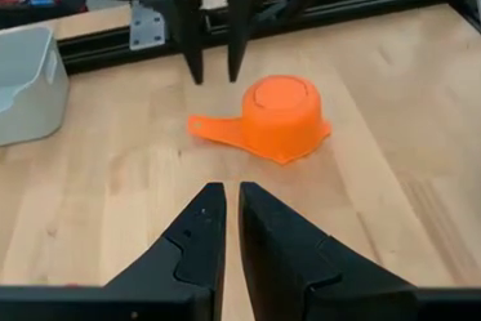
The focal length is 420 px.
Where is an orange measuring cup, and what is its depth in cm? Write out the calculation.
Position in the image: (281, 129)
Edge pixels: (244, 94), (280, 162)
Size in pixels = sqrt((280 - 244)^2 + (162 - 94)^2) = 77 px
Physical size: about 7.7 cm
Distance = focal length * physical size / size in pixels = 420 * 7.7 / 77 = 42.0 cm
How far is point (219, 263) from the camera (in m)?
0.07
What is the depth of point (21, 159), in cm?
49.1
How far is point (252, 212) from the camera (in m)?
0.09
